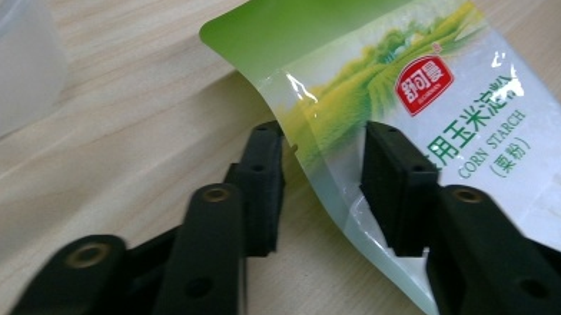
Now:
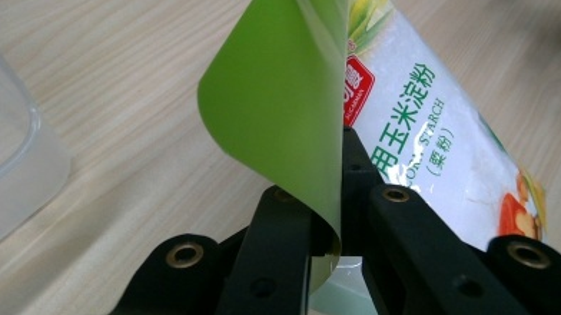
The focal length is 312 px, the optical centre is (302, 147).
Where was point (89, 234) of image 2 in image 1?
[80, 189]
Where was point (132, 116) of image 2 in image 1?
[168, 25]
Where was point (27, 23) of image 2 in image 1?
out of view
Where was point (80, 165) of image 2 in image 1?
[80, 79]
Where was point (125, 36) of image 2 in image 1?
out of view
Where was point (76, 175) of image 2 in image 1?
[71, 93]
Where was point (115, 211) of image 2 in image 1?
[124, 162]
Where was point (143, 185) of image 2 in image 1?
[171, 132]
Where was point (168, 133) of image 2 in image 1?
[216, 65]
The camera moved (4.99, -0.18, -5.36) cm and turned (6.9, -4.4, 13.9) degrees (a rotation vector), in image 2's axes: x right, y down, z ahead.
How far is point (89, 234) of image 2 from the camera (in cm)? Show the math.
Same point in image 1: (80, 189)
Lens distortion: small
With the camera's turn undone = (80, 189) rotated by (-6.9, 4.4, -13.9) degrees = (128, 274)
Disparity in y = 274 − 234 = 40 px
Pixels from centre = 274 − 147 = 127 px
Depth = (focal length × move down − pixels from centre × move ahead) ÷ disparity = (312 × (-0.18) − 127 × (-5.36)) ÷ 40 = (-56.16 − (-680.72)) ÷ 40 = 624.56 ÷ 40 = 15.6 cm
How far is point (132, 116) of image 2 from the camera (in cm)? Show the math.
Same point in image 1: (168, 25)
Lens distortion: small
With the camera's turn undone = (168, 25) rotated by (-6.9, 4.4, -13.9) degrees = (180, 99)
Disparity in x = 180 − 132 = 48 px
Pixels from centre = 180 − 302 = -122 px
Depth = (focal length × move right − pixels from centre × move ahead) ÷ disparity = (312 × 4.99 − (-122) × (-5.36)) ÷ 48 = (1556.88 − 653.92) ÷ 48 = 902.96 ÷ 48 = 18.8 cm
